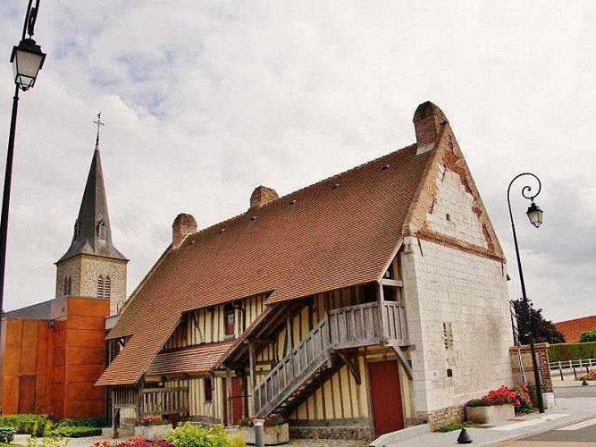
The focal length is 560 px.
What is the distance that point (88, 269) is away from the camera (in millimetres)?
42680

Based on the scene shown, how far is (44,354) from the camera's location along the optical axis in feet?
77.0

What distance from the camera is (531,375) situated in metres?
17.1

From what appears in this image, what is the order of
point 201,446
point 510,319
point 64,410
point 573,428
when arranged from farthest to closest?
point 64,410 → point 510,319 → point 573,428 → point 201,446

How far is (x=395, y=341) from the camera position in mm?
13015

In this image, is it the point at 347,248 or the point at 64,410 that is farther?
the point at 64,410

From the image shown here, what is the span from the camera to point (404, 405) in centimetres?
1344

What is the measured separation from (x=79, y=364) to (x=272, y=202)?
1034 centimetres

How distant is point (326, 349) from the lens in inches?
542

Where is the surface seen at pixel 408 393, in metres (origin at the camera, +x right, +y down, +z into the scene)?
(2.67, 4.09, 13.39)

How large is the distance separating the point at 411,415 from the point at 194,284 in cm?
1010

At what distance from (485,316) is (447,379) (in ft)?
11.7

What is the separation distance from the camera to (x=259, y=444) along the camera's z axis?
990cm

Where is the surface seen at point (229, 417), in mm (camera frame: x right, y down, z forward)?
(-2019, 5681, 16390)

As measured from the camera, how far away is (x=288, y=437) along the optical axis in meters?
14.5

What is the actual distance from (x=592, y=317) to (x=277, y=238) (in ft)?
135

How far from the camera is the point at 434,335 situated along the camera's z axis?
14.0 meters

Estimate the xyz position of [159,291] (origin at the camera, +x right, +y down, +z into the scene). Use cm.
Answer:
(-566, 280, 2285)

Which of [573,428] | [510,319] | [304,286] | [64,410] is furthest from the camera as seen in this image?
[64,410]

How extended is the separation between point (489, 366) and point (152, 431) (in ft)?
33.6

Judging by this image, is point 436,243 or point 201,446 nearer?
point 201,446

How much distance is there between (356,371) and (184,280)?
388 inches

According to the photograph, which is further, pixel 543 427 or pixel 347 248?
pixel 347 248
